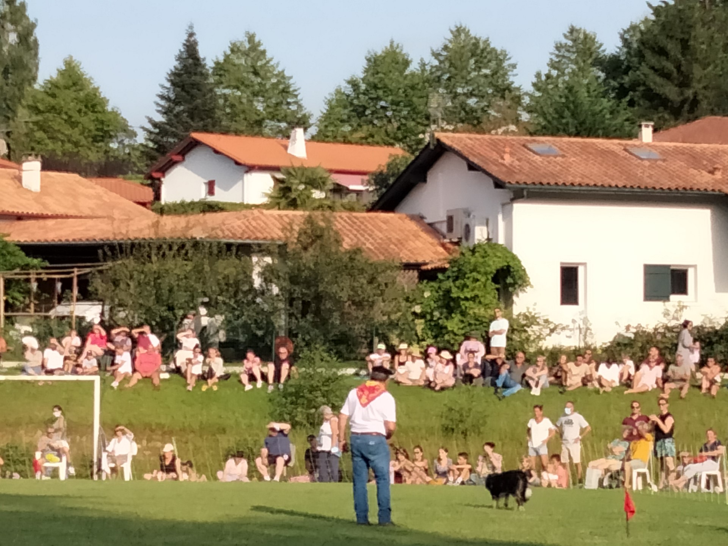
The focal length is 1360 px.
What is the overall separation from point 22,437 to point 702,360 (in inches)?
636

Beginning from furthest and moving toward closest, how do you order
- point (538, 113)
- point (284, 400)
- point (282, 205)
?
point (538, 113) → point (282, 205) → point (284, 400)

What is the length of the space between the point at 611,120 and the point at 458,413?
32322 millimetres

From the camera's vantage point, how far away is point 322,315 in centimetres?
3145

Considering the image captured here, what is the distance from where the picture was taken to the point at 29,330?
32.5 meters

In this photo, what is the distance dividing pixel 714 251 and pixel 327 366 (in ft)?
43.7

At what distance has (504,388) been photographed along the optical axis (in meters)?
28.0

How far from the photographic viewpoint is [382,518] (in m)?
12.4

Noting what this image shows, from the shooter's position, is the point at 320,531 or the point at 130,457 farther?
the point at 130,457

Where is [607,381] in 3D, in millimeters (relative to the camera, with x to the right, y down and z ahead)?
(5172, 2295, 28859)

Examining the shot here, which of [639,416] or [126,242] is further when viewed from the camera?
[126,242]

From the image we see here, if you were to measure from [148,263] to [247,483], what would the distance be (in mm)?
14417

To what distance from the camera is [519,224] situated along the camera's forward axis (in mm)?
34312

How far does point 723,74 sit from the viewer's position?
6931cm

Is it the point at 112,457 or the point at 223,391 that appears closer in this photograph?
the point at 112,457

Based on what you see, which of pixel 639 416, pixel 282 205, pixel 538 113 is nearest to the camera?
pixel 639 416

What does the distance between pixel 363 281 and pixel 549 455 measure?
8917 mm

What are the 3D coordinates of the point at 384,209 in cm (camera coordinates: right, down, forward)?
(63, -197, 4197)

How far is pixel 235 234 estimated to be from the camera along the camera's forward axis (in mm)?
34375

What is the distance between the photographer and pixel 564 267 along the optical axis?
34.8m

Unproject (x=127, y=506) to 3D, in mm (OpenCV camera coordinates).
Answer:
(-2415, 2392, 13930)

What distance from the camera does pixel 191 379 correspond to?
1105 inches

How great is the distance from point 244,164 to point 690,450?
39.5 meters
